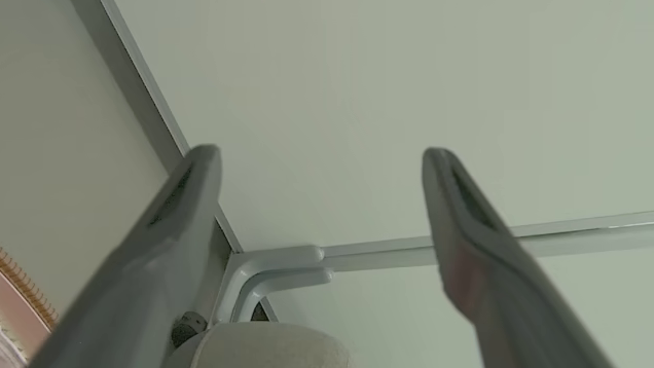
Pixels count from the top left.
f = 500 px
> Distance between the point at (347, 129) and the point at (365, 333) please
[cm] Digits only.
53.3
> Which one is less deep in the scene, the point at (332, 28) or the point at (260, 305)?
point at (332, 28)
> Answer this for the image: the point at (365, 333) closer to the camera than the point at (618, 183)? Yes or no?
No
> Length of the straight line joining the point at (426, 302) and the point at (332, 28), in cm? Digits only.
61.4
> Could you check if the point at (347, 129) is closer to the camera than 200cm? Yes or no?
Yes
